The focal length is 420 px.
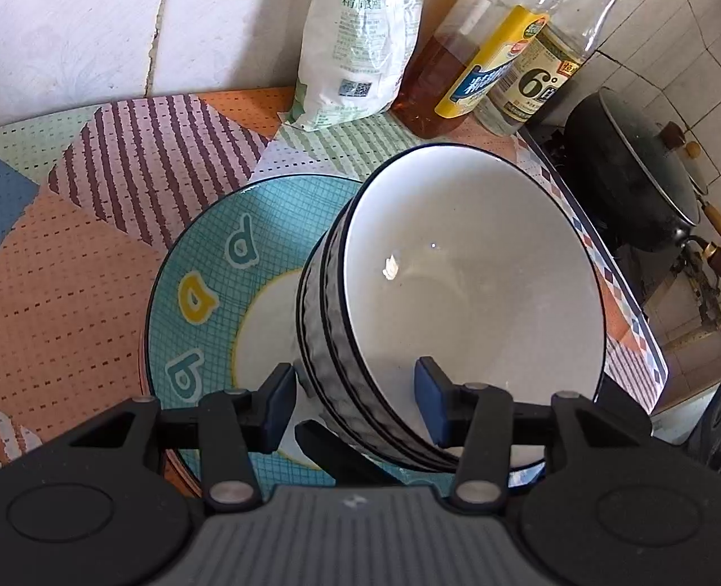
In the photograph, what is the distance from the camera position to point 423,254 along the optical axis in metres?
0.168

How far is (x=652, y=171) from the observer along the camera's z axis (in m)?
0.434

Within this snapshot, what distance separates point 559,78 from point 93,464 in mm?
481

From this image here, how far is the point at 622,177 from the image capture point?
450mm

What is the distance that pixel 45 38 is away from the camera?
162 millimetres

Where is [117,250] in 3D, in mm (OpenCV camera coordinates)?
(-136, -23, 208)

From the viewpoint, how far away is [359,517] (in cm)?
5.8

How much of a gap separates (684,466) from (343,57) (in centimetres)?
28.9

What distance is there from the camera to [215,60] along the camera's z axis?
0.862 feet

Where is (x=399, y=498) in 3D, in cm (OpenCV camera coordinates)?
(0.6, 3.3, 6.2)

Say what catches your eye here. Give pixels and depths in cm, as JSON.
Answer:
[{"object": "patterned mat", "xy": [38, 274], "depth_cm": 18.0}, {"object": "salt bag", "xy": [359, 38], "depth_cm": 24.4}, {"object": "teal plate", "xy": [212, 285], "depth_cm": 19.6}, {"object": "black wok", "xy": [635, 178], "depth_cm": 43.5}]

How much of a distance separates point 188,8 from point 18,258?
0.186 m

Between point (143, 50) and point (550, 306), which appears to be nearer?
point (550, 306)

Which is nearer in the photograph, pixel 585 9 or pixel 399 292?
pixel 399 292

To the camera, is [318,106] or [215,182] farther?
[318,106]

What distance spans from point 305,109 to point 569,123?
424 mm

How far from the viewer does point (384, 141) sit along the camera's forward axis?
348mm

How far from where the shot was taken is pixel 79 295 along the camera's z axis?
188 millimetres
